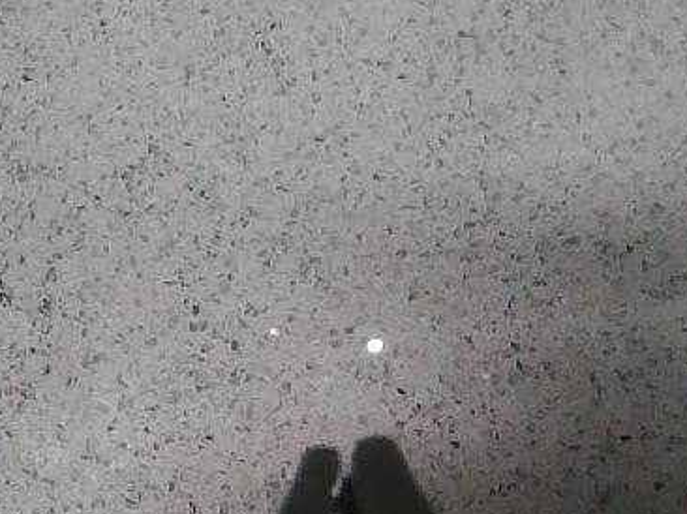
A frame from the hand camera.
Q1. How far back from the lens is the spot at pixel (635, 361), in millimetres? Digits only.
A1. 250

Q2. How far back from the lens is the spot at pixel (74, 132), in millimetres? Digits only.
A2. 269

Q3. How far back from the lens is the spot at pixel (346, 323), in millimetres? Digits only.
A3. 255

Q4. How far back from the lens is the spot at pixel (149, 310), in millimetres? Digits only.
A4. 257

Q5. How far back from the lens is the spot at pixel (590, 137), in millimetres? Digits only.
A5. 264

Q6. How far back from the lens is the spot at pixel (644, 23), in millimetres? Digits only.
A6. 272

